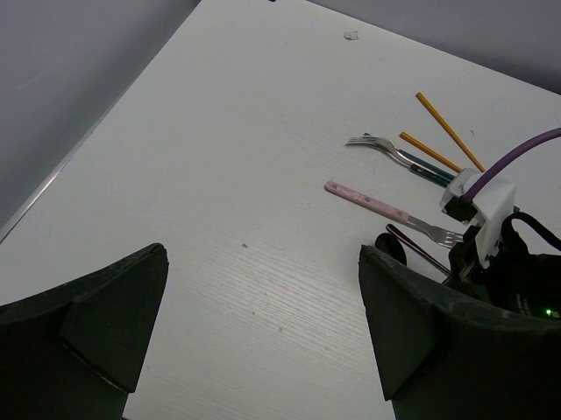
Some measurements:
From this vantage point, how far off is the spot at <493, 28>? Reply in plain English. It's roughly 56.8cm from the lens.
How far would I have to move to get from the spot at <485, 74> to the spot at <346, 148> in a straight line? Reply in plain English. My estimate is 32.5cm.
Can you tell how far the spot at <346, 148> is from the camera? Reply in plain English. Roughly 49.6cm.
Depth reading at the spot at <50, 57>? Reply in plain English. Looks like 41.7cm.
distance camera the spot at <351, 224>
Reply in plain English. It's about 44.4cm away.
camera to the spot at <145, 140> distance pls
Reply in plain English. The spot at <145, 140> sits about 46.3cm away.
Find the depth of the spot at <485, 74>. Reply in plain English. Depth: 60.1cm.
